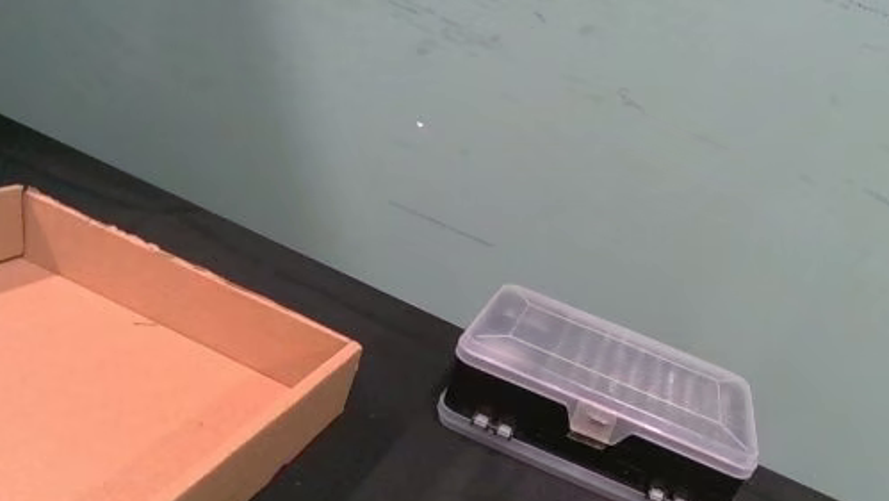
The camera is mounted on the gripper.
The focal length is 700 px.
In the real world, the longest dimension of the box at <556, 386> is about 6.0 inches.
